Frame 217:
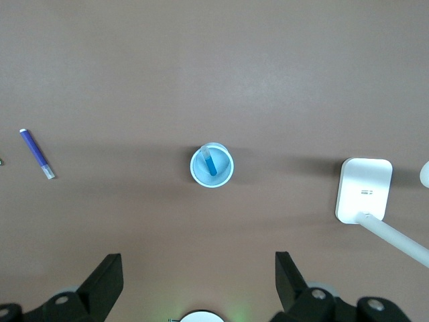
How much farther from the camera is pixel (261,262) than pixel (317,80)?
approximately 3.7 inches
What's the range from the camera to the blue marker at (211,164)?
approximately 24.3 inches
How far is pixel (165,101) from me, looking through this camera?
approximately 23.9 inches
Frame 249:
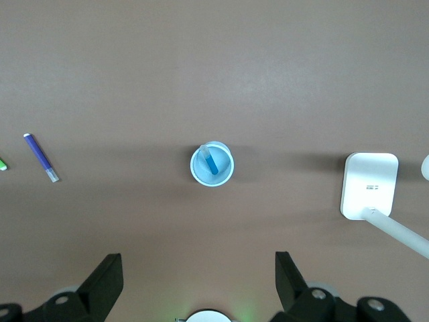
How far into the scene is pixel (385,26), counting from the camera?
approximately 22.0 inches
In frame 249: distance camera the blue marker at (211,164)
approximately 24.2 inches
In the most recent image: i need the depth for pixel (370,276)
approximately 26.9 inches
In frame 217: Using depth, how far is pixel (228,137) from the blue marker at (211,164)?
approximately 3.0 inches
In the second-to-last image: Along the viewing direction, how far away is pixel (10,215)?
approximately 26.3 inches
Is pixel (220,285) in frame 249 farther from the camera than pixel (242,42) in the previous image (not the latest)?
yes
